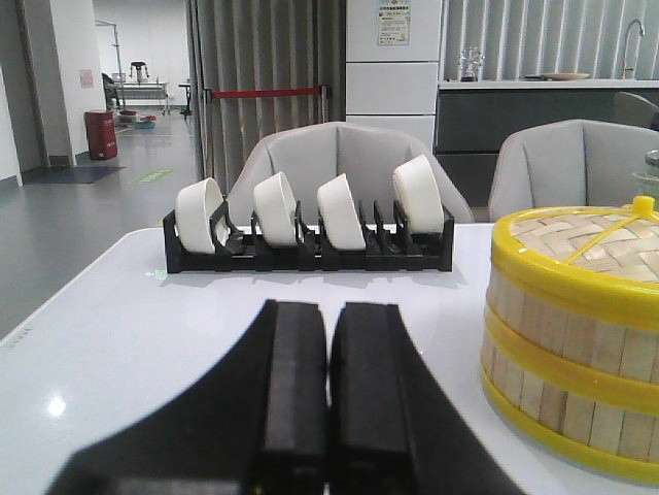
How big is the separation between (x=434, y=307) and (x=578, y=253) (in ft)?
0.85

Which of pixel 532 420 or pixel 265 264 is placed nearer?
pixel 532 420

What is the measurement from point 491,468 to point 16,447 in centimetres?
42.8

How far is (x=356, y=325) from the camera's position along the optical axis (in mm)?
116

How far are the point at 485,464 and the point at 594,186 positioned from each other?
3.806ft

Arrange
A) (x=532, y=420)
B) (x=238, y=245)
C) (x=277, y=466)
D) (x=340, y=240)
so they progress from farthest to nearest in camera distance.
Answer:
1. (x=238, y=245)
2. (x=340, y=240)
3. (x=532, y=420)
4. (x=277, y=466)

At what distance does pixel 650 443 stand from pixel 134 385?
41.3 centimetres

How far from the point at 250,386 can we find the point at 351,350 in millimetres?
23

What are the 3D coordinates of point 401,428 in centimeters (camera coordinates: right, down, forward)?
(1.2, 3.4, 8.5)

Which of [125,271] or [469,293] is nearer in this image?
[469,293]

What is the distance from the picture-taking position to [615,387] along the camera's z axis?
0.34 m

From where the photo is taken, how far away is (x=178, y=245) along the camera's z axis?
28.00 inches

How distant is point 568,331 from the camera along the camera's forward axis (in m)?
0.35

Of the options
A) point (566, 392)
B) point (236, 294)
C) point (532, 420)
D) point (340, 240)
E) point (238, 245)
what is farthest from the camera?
point (238, 245)

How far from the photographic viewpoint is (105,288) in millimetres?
668

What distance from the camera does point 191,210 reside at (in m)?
0.70

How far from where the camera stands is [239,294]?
25.54 inches

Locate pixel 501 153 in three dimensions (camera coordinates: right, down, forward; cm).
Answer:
(37.5, -15.6, 110.9)

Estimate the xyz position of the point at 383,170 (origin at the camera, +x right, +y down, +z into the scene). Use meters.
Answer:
(0.112, -0.113, 1.059)

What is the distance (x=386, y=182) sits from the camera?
3.461 feet

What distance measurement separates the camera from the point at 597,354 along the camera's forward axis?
1.120 ft

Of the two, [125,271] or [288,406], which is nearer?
[288,406]

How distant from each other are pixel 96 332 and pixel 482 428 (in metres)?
0.41
